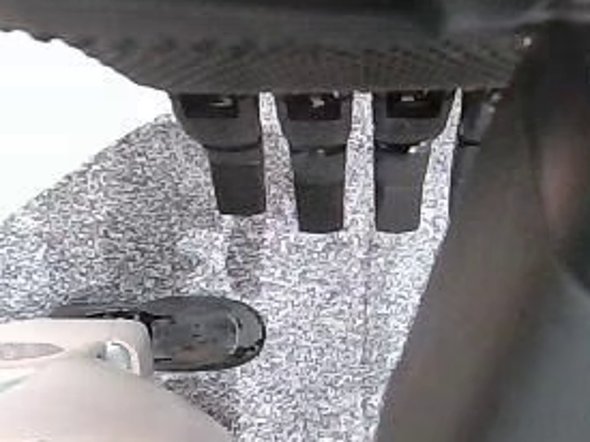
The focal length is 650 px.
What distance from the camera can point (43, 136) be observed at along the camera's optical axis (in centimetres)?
61.8

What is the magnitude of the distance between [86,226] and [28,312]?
92 millimetres

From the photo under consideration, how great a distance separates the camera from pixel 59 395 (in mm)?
173

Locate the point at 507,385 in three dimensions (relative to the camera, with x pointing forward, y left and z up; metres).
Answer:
(0.063, -0.022, -0.017)

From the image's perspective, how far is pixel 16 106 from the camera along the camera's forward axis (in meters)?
0.618

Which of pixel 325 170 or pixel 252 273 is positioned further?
pixel 252 273

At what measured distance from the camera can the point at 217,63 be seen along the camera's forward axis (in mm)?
78

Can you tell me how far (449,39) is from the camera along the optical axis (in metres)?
0.061

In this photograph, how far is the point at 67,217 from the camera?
0.613 meters

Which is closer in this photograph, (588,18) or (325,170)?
(588,18)

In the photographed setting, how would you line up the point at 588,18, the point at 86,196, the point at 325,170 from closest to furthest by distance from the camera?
1. the point at 588,18
2. the point at 325,170
3. the point at 86,196

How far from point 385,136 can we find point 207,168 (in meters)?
0.479

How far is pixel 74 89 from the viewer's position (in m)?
0.626

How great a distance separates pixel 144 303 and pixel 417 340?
55.7 centimetres

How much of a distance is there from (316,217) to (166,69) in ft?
0.448

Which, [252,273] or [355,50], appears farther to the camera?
[252,273]

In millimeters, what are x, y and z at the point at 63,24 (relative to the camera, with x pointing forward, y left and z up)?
(67, 22, 19)

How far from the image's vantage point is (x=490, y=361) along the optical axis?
2.55 inches

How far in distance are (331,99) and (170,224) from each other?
0.493 m

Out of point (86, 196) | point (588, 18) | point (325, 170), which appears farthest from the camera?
point (86, 196)

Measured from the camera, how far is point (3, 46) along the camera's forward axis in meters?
0.621

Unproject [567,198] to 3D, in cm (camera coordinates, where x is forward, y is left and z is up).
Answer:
(5.4, -2.3, 0.2)

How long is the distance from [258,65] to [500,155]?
0.098 feet
